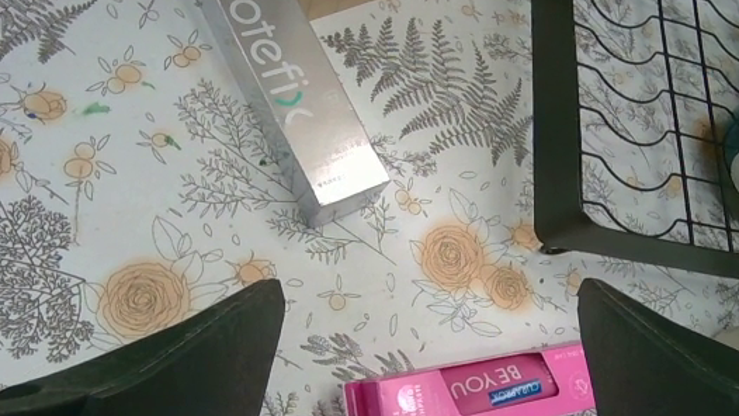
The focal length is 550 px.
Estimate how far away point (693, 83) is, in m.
0.446
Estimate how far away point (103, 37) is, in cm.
30.7
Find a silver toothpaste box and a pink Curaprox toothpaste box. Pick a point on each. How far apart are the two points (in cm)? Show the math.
Silver toothpaste box: at (271, 49), depth: about 30.0 cm
Pink Curaprox toothpaste box: at (437, 405), depth: about 27.9 cm
Difference across the image: about 20.7 cm
Depth difference = 30.0 - 27.9 = 2.1 cm
Distance = sqrt(difference across the image^2 + depth difference^2) = sqrt(20.7^2 + 2.1^2) = 20.8 cm
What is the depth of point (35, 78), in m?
0.289
